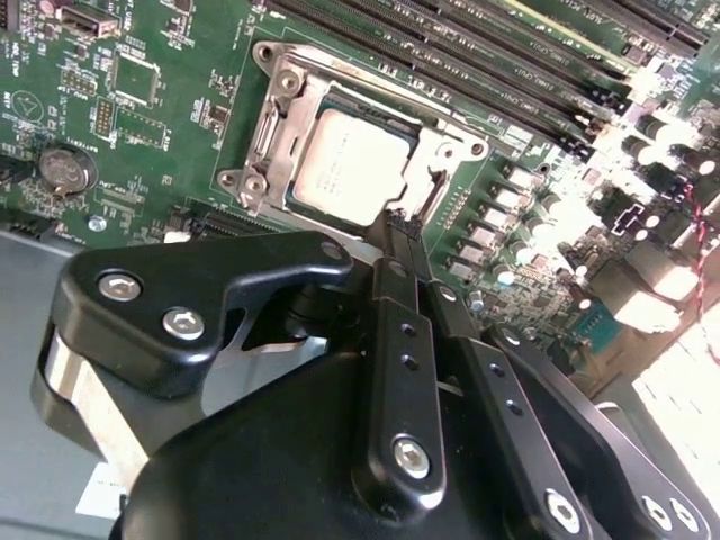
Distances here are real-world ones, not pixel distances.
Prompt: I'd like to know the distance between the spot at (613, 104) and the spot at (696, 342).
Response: Straight line: 11.0 cm.

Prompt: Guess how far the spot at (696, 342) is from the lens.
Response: The camera is 19.1 cm from the spot at (696, 342).

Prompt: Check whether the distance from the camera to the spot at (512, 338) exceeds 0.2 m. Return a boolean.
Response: false

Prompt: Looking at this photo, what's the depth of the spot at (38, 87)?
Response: Depth: 17.7 cm.

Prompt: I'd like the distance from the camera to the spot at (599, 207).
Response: The camera is 20.4 cm from the spot at (599, 207).

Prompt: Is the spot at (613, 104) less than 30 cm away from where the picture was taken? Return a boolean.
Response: true

